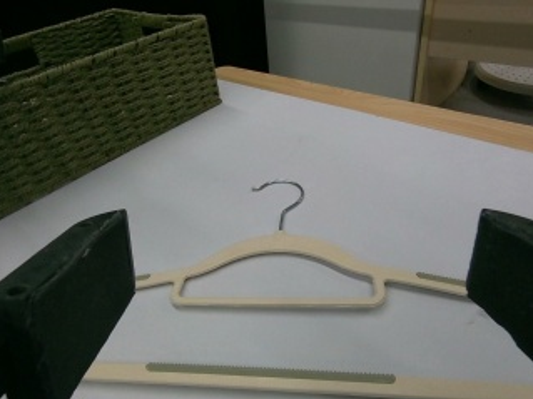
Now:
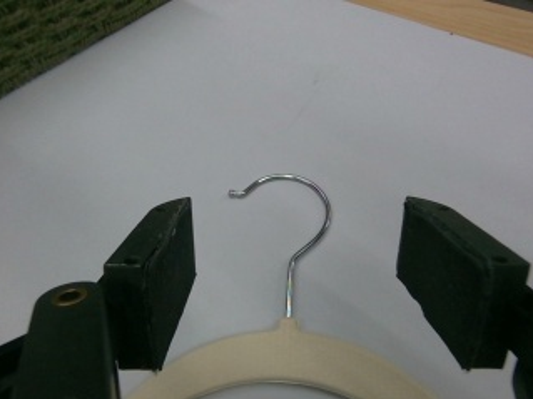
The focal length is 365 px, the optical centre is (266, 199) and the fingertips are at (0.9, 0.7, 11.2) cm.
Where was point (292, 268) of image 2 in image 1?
[282, 214]
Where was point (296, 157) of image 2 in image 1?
[288, 174]
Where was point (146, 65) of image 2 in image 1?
[204, 137]
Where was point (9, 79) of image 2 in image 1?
[129, 144]
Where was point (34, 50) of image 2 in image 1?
[144, 130]
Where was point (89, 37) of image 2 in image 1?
[171, 124]
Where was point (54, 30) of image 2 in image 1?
[155, 119]
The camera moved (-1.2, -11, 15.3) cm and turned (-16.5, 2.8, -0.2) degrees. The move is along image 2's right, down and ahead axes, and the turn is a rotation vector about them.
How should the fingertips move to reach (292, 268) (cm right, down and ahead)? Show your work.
Same point in image 1: (282, 214)
Lens distortion: small
Without the rotation = (282, 214) rotated by (16.5, -2.8, 0.2) degrees = (264, 107)
Parallax in y = 107 − 268 = -161 px
Pixels from centre = 107 − 199 = -92 px
Depth = (focal length × move down − pixels from centre × move ahead) ÷ parallax = (365 × (-11) − (-92) × 15.3) ÷ (-161) = (-4015 − (-1407.6)) ÷ (-161) = -2607.4 ÷ (-161) = 16.2 cm
Right of the camera = (x − centre x) × depth ÷ focal length = (292 − 266) × 16.2 ÷ 365 = 1.2 cm
Down from the camera = (y − centre y) × depth ÷ focal length = (268 − 199) × 16.2 ÷ 365 = 3.1 cm
Offset = (right, down, depth) − fingertips = (1.2, 3.1, 16.2) − (0.9, 0.7, 11.2) = (0.3, 2.4, 5.0) cm
Between the fingers? no
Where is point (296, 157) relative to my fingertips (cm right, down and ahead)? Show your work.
Same point in image 1: (288, 174)
Lens distortion: small
Without the rotation = (288, 174) rotated by (16.5, -2.8, 0.2) degrees = (271, 63)
Parallax in y = 63 − 157 = -94 px
Pixels from centre = 63 − 199 = -136 px
Depth = (focal length × move down − pixels from centre × move ahead) ÷ parallax = (365 × (-11) − (-136) × 15.3) ÷ (-94) = (-4015 − (-2080.8)) ÷ (-94) = -1934.2 ÷ (-94) = 20.6 cm
Right of the camera = (x − centre x) × depth ÷ focal length = (296 − 266) × 20.6 ÷ 365 = 1.7 cm
Down from the camera = (y − centre y) × depth ÷ focal length = (157 − 199) × 20.6 ÷ 365 = -2.4 cm
Offset = (right, down, depth) − fingertips = (1.7, -2.4, 20.6) − (0.9, 0.7, 11.2) = (0.8, -3.1, 9.4) cm
Between the fingers? no
